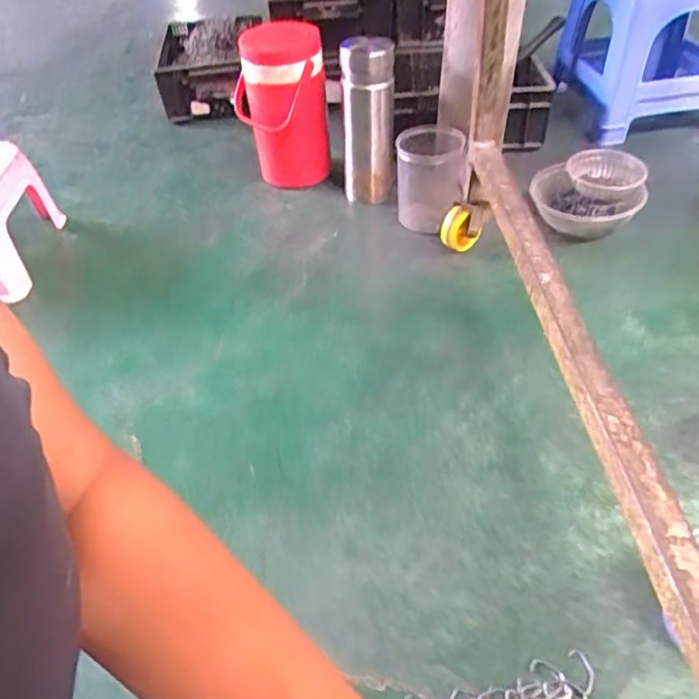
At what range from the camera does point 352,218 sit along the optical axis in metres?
1.09

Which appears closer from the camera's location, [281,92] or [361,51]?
[361,51]

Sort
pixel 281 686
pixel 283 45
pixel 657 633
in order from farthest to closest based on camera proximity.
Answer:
pixel 283 45
pixel 657 633
pixel 281 686

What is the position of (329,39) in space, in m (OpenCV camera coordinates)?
(-0.036, -0.554, 1.167)

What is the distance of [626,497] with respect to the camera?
495 mm

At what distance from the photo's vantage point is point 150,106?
1.48 metres

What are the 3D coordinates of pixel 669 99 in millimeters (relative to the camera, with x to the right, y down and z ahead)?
(595, -464, 1214)

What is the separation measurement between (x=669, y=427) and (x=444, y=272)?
389 millimetres

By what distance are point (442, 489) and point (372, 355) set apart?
226mm

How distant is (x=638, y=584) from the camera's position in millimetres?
600

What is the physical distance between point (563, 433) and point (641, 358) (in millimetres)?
168

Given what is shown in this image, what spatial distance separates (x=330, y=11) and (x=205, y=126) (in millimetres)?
327

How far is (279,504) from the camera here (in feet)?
2.28

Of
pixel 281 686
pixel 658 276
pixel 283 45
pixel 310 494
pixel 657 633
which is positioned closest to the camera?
pixel 281 686

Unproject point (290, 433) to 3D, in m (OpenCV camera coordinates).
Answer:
(-0.070, 0.099, 0.771)

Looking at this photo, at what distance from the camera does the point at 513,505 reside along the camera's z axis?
678 millimetres

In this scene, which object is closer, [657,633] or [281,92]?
[657,633]

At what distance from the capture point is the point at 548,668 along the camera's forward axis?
21.67 inches

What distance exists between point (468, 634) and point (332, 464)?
0.23m

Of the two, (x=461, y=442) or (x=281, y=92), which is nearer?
(x=461, y=442)

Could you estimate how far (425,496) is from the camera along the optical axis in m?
0.68

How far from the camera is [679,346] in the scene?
0.83m

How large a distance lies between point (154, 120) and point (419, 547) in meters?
1.13
